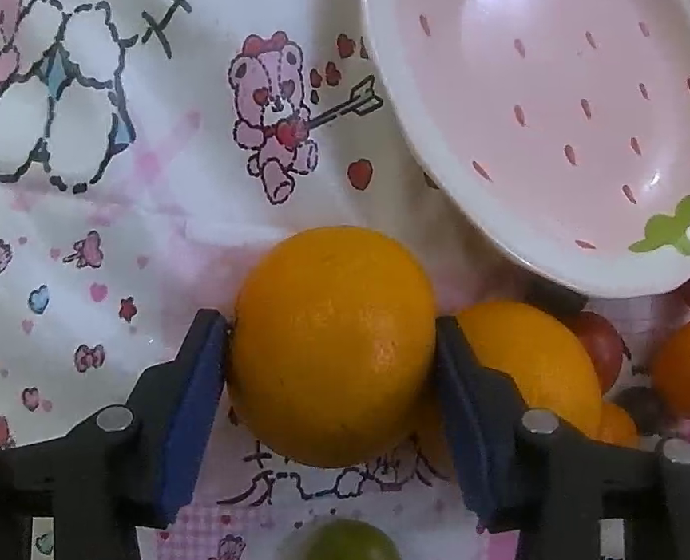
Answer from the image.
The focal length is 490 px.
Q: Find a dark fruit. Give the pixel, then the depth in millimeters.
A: [642, 404], 168mm
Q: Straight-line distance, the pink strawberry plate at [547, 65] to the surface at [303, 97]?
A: 108mm.
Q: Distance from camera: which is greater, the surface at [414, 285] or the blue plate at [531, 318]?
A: No blue plate in view, so I can't say.
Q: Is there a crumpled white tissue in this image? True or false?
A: False.
